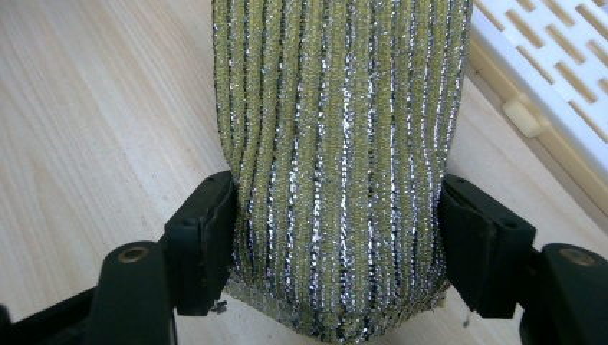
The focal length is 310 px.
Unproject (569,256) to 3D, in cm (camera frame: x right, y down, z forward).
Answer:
(5.4, 1.7, 6.3)

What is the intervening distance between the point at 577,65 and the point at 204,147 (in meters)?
0.171

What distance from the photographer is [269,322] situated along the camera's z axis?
0.131 metres

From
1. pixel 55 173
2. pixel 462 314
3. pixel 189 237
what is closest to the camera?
pixel 189 237

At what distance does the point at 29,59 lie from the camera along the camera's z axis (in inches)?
6.48

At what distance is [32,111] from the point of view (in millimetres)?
158

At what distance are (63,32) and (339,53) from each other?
17.3 centimetres

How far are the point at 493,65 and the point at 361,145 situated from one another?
0.357 feet

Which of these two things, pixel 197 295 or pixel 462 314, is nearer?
pixel 197 295

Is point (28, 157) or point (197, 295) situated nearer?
point (197, 295)

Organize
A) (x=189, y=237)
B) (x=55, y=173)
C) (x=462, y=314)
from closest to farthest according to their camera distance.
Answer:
(x=189, y=237) → (x=462, y=314) → (x=55, y=173)

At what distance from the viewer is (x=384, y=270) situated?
0.244ft

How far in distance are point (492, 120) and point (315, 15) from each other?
0.112 meters

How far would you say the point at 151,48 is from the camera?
162mm

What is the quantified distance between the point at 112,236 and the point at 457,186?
0.144 m

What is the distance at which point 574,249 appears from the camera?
65 mm

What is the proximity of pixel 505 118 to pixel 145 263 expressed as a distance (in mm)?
157

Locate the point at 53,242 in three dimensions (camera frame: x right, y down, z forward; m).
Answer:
(-0.115, 0.032, 0.143)

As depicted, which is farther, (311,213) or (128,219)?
(128,219)

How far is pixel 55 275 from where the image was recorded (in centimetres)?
14.0

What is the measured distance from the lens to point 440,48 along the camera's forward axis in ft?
0.253

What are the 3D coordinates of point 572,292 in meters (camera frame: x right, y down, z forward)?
(0.046, 0.021, 0.053)

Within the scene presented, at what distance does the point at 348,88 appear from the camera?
74mm
